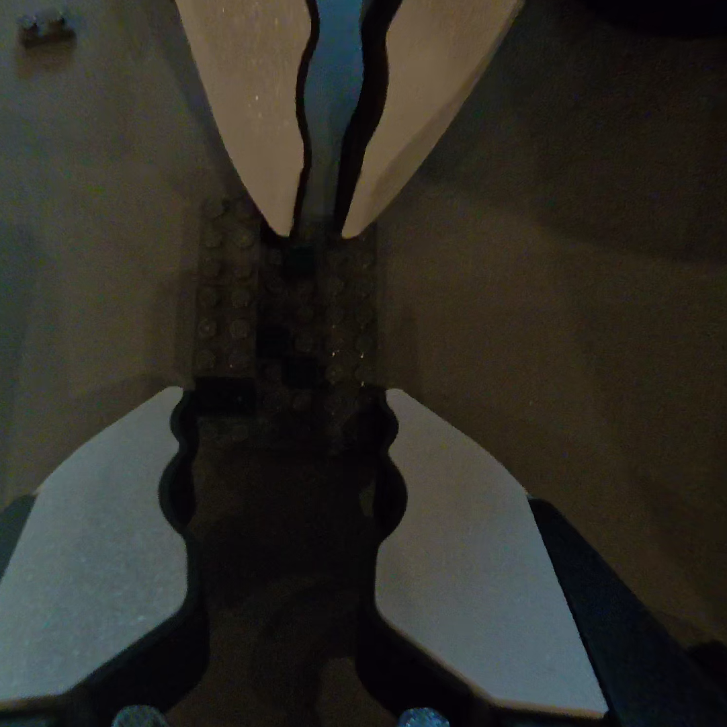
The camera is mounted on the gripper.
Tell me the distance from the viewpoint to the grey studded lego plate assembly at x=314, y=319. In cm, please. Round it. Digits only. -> 15
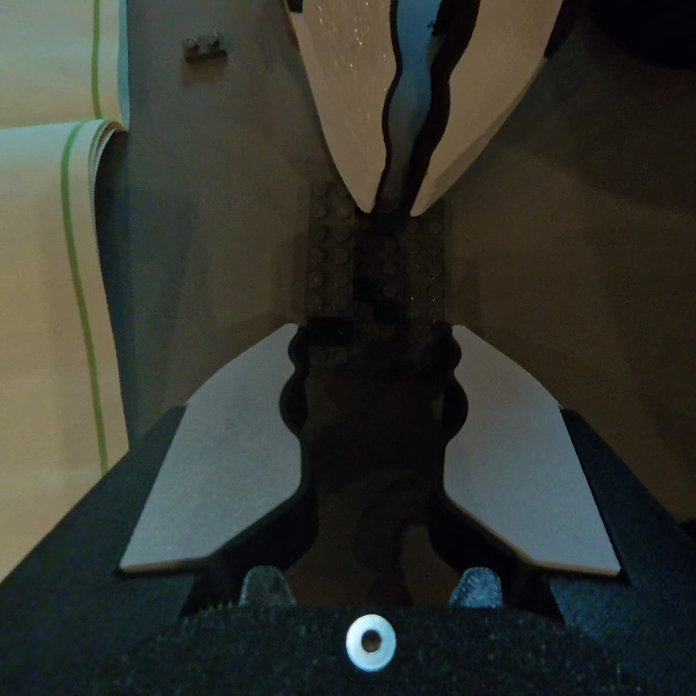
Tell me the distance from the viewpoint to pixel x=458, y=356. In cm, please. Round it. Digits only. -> 11
